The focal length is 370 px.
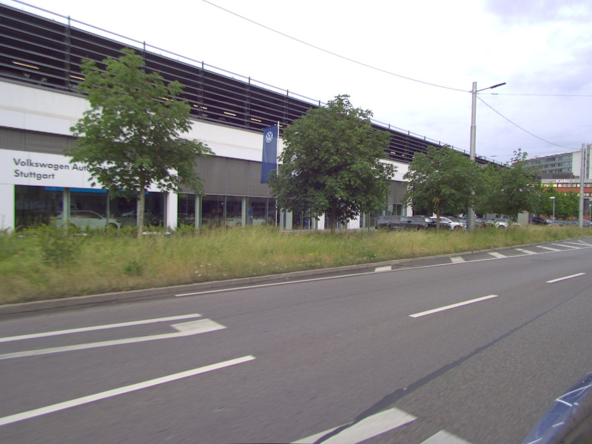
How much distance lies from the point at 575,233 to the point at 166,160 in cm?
4033

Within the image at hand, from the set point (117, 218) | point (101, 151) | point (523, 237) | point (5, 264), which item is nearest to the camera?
point (5, 264)

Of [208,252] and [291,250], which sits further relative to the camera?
[291,250]

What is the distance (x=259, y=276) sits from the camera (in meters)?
8.96

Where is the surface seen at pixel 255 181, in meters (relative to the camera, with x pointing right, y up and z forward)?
(-3.61, 3.47, 32.12)

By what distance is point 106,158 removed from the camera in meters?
11.4

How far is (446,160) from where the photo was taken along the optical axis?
24.4 metres

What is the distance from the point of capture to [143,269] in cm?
785

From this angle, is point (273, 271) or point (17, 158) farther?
point (17, 158)

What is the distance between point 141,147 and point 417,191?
2055cm

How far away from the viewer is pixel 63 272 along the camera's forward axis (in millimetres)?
7107

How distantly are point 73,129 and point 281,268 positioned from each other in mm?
9561

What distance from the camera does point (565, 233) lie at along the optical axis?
3570cm

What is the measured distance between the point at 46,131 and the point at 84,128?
983cm

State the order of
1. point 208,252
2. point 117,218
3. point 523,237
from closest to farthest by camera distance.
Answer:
1. point 208,252
2. point 523,237
3. point 117,218

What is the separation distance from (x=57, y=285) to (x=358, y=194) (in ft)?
43.3

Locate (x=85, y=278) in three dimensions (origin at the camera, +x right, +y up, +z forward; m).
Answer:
(-4.17, -1.07, 7.04)

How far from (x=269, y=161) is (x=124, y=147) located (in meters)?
12.8

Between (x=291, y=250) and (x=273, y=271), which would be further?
(x=291, y=250)

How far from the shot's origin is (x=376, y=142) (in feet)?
60.3

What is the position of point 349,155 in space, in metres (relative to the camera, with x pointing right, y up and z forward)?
(2.50, 2.99, 17.34)

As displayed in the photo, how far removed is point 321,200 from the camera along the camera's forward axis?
1637 centimetres

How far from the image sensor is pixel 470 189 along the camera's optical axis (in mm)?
23157
